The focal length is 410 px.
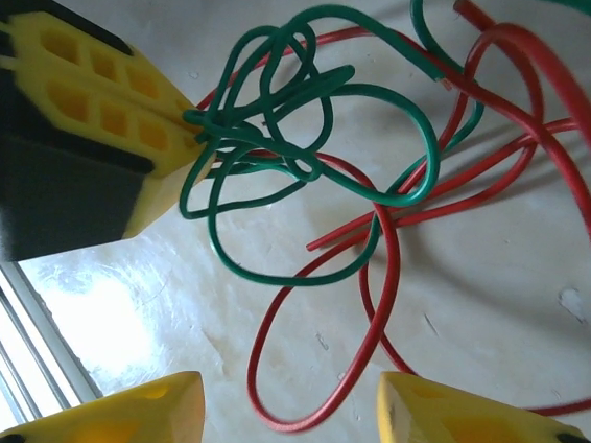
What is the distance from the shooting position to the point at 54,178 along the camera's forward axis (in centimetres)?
9.3

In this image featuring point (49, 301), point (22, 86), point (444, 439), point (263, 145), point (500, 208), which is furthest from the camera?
point (49, 301)

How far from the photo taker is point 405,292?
0.147m

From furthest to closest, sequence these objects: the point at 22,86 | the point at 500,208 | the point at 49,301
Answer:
the point at 49,301 > the point at 500,208 > the point at 22,86

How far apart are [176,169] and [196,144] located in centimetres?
1.6

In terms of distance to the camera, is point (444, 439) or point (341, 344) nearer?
point (444, 439)

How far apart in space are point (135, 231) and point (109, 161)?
33mm

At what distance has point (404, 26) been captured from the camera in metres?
0.150

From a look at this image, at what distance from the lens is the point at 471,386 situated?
13.5cm

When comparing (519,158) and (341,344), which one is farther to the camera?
(341,344)

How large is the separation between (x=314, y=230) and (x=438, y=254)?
48mm

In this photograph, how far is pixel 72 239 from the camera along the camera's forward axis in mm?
116

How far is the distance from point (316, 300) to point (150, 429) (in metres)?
0.105

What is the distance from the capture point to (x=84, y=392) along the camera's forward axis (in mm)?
235

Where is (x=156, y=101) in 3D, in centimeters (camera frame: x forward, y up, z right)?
(12.2, 3.5, -4.1)

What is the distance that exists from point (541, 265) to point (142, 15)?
219 mm

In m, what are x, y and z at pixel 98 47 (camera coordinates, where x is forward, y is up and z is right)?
(0.116, 0.049, -0.056)

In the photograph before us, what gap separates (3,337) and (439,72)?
0.322 m

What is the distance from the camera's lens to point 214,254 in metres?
0.189

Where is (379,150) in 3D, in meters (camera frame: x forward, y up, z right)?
(0.153, 0.026, 0.031)

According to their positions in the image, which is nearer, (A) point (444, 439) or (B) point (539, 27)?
(A) point (444, 439)

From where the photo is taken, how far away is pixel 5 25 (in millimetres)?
95

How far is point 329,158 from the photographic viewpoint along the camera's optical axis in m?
0.160
